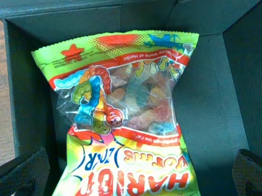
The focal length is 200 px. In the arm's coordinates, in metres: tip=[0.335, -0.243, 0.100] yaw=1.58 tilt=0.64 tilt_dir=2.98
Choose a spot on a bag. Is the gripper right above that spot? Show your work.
Bag: at (141, 175)
Going straight down, the gripper lands at: (127, 143)
Gap right in the picture ≈ 0.011 m
Gap up in the picture ≈ -0.024 m
Picture right, in the arm's axes = (cos(yaw), sin(yaw)) = (cos(1.58), sin(1.58)) = (-0.009, 1.000)
Picture up, in the arm's axes = (-sin(yaw), cos(yaw)) = (-1.000, -0.009)
Move = gap right · picture right + gap up · picture up = 0.011 · (-0.009, 1.000) + (-0.024) · (-1.000, -0.009) = (0.024, 0.011) m
New position = tip + move = (0.335, -0.243) + (0.024, 0.011) = (0.359, -0.232) m
Length of the move = √(0.024² + 0.011²) = 0.026 m
Lined up (within 0.02 m)? 0.026 ≥ 0.02, so no
